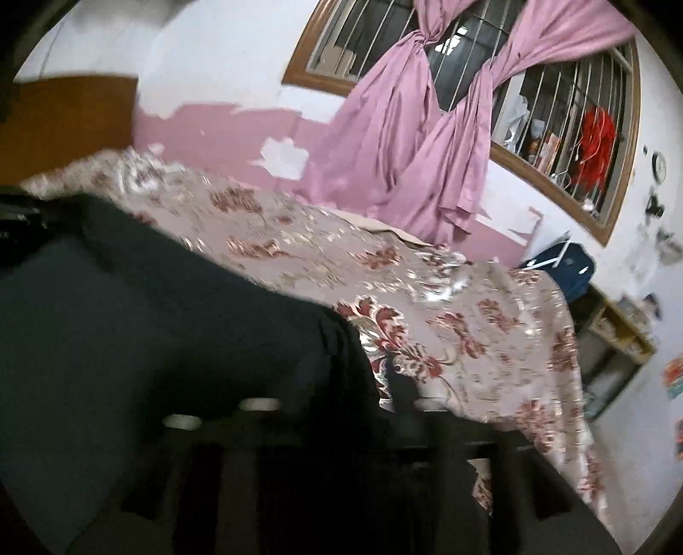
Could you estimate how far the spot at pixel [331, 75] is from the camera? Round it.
30 in
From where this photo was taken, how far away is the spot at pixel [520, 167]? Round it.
32 in
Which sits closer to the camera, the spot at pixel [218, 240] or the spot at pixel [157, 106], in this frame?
The spot at pixel [218, 240]
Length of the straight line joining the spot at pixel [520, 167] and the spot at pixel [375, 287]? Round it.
37 in
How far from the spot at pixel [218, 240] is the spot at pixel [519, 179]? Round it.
43 in
